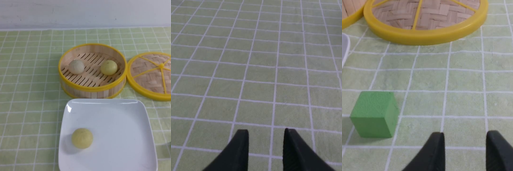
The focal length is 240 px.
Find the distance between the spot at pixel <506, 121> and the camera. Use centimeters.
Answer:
The depth is 26.1 cm.
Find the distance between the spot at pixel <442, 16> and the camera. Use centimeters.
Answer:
The depth is 39.6 cm.
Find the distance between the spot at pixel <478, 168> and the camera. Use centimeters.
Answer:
The depth is 22.6 cm.
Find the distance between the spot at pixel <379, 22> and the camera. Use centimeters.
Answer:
The depth is 41.3 cm.
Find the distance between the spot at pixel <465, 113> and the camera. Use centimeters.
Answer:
The depth is 27.6 cm.
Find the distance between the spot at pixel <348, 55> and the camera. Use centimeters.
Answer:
The depth is 38.0 cm.
